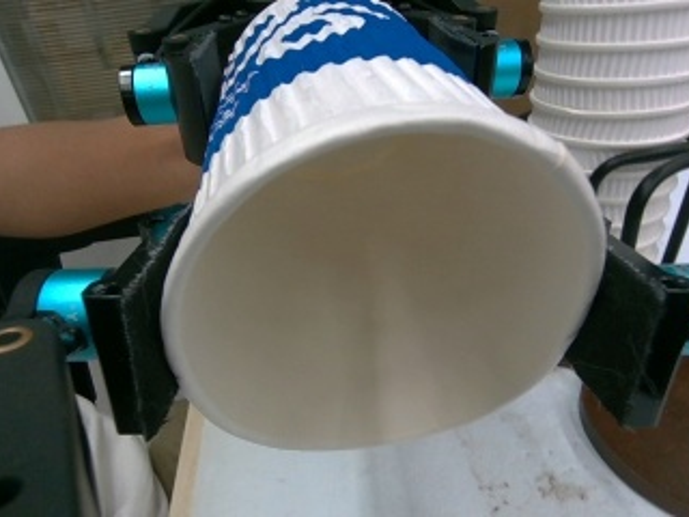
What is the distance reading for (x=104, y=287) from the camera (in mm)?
74

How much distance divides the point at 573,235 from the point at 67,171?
0.346 m

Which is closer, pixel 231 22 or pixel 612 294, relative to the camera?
pixel 612 294

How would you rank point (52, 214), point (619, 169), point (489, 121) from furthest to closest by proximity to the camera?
point (52, 214)
point (619, 169)
point (489, 121)

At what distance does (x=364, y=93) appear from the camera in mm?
64

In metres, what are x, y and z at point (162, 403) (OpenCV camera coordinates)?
(-0.032, 0.026, 0.082)

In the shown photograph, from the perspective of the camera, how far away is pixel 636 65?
0.678 ft

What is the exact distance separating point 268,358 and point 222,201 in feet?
0.112

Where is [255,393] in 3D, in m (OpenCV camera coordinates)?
(-0.016, 0.024, 0.085)

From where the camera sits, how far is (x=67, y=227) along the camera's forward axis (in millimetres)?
359

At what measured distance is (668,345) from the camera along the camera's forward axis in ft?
0.250

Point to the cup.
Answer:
(382, 268)

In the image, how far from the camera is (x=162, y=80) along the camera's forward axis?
125 millimetres

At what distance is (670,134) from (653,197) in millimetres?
32

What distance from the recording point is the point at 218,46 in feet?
0.481

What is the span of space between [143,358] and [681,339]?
87 mm

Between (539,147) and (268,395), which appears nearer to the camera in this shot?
(539,147)

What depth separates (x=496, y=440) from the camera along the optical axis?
245 mm
